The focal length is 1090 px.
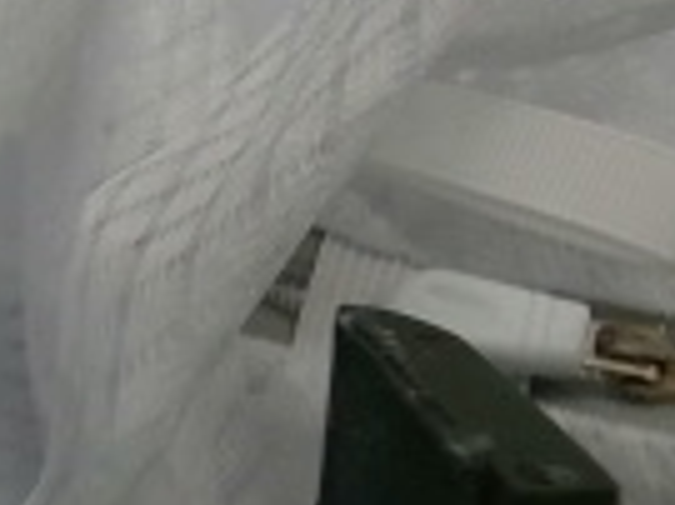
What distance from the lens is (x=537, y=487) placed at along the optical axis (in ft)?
0.251

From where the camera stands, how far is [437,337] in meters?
0.099

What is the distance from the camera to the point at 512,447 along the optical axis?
0.081 metres

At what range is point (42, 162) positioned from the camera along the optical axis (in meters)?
0.160

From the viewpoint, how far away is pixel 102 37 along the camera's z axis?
16.8cm

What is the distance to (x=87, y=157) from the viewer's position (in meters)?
0.160
